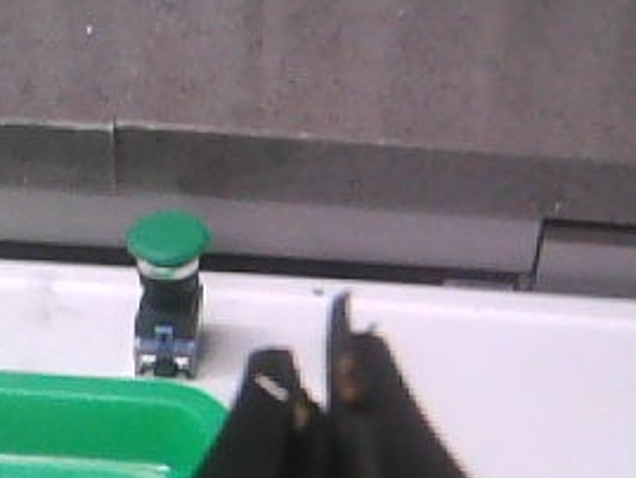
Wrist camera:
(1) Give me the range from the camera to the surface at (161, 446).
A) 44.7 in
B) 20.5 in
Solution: B
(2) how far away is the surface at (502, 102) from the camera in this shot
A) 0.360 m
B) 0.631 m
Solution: B
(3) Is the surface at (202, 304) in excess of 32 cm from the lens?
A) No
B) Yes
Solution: B
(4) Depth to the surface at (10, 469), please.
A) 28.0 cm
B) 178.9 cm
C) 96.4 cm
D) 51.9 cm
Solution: D
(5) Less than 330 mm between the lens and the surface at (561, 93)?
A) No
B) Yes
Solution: A
